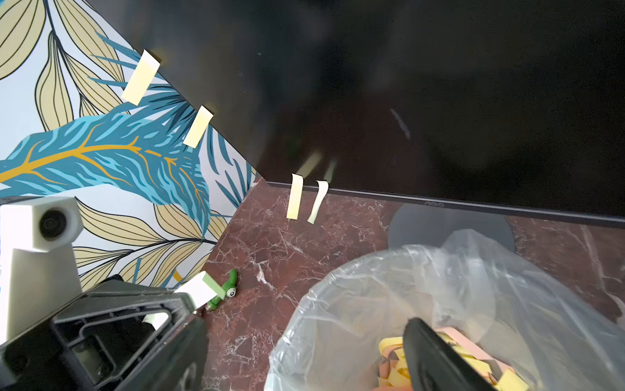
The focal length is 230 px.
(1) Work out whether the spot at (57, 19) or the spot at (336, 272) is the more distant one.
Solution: the spot at (57, 19)
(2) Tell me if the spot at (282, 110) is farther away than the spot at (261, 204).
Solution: no
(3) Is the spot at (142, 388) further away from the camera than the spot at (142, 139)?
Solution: no
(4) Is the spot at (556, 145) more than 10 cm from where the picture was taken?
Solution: yes
